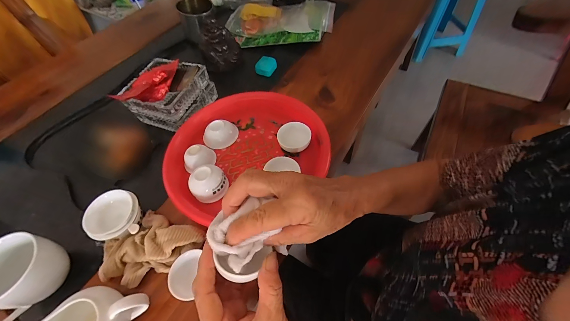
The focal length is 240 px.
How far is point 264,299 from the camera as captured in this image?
205mm

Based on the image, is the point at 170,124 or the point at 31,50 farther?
the point at 31,50

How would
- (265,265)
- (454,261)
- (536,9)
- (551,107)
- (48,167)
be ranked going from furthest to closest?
(551,107), (536,9), (48,167), (454,261), (265,265)

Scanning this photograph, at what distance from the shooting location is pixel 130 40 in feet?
2.331

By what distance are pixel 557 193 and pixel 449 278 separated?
0.370 ft

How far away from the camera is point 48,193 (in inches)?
15.82

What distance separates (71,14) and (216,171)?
1.473 m

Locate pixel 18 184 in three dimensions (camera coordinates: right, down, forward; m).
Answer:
(-0.467, 0.042, 0.421)

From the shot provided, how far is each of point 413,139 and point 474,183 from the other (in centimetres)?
114.0

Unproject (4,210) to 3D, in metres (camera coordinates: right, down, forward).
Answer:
(-0.460, 0.082, 0.394)

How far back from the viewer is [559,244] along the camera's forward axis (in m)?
0.165

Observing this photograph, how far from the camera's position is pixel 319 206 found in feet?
0.665

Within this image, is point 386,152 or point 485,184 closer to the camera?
point 485,184

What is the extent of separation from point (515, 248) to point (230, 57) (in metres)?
0.557

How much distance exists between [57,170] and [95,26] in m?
1.308

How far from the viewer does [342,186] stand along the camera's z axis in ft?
0.769

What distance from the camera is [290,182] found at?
0.212m

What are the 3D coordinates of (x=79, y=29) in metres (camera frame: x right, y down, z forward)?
(-1.060, -0.675, 1.239)

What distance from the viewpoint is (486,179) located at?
0.260 metres

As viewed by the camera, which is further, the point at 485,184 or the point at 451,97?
the point at 451,97

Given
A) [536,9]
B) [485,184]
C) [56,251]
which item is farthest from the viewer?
[536,9]

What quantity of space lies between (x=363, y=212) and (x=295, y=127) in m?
0.198

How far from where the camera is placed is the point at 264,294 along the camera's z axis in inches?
8.05
